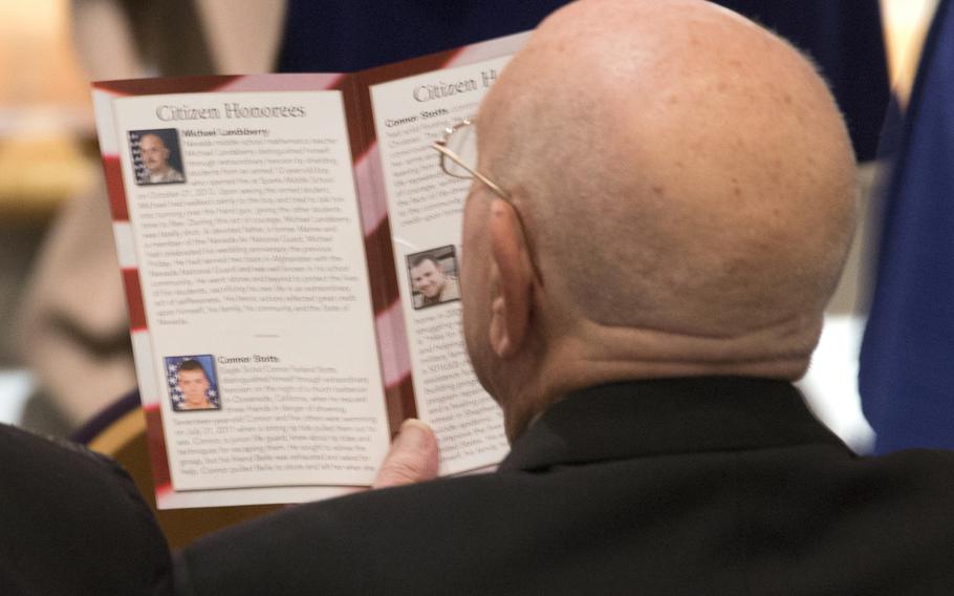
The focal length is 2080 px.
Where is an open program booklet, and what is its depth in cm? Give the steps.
Location: (295, 274)
Endpoints: (295, 501), (299, 77)
Apparent size = √((299 − 295)² + (501 − 77)²) = 424 px
True size ≈ 19.5 cm
Depth = focal length × true size / apparent size = 2080 × 19.5 / 424 = 95.7 cm
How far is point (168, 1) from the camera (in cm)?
120.8
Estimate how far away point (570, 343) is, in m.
0.806
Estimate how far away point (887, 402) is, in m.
1.059
